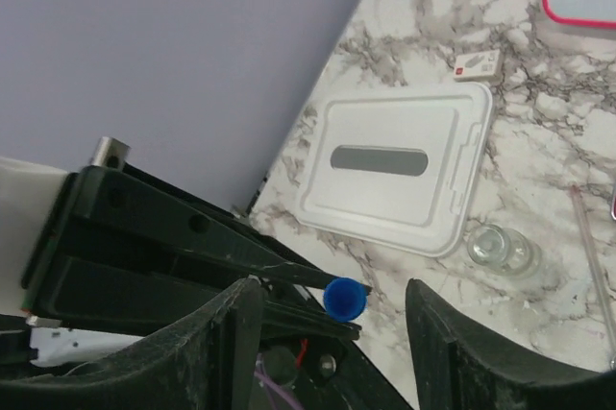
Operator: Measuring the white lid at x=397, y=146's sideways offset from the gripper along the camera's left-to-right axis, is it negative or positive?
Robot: positive
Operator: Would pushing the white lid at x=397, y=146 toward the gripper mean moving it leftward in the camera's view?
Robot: yes
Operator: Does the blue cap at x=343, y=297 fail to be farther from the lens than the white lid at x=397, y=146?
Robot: yes
